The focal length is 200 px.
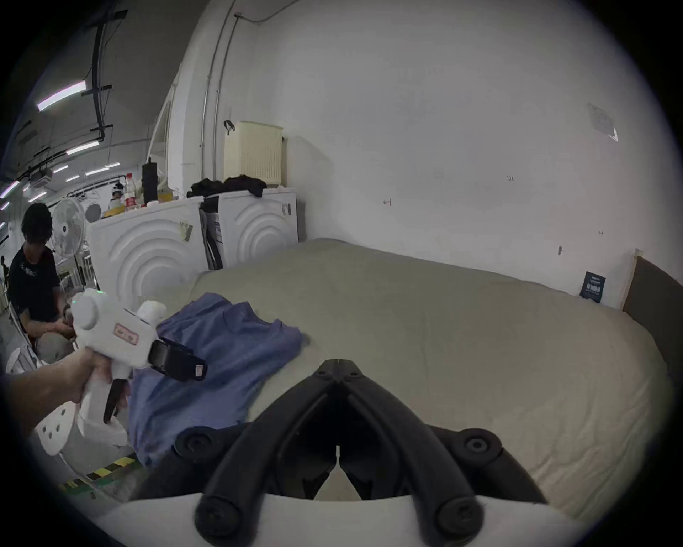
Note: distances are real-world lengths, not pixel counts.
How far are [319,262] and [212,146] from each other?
1.56 metres

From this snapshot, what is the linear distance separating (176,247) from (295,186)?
964 millimetres

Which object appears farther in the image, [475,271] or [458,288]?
[475,271]

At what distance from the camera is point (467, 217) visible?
841 millimetres

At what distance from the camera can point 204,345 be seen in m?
0.35

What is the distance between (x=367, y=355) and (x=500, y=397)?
26.3 cm

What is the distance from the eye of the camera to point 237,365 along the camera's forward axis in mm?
307

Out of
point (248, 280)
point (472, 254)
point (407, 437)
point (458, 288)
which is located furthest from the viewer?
point (472, 254)

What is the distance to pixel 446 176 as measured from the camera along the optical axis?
0.83 meters

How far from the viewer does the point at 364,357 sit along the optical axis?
14.08 inches

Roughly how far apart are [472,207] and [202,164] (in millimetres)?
1992

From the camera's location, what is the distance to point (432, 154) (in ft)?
2.74

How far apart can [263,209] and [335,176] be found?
0.49 meters

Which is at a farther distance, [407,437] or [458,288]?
[458,288]

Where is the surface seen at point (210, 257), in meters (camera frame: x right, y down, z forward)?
(-0.661, -0.082, 0.879)

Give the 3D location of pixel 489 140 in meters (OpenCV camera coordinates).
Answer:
(0.701, -0.634, 0.648)

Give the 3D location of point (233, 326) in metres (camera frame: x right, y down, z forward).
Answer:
(-0.248, 0.122, 0.415)

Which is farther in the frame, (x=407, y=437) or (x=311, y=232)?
(x=311, y=232)

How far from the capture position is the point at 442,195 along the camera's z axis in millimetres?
879

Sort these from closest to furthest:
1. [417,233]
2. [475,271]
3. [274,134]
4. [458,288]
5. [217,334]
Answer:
[217,334]
[458,288]
[475,271]
[417,233]
[274,134]

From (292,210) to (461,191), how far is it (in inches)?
39.34

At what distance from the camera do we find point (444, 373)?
307 mm

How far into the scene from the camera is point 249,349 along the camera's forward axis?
356 millimetres
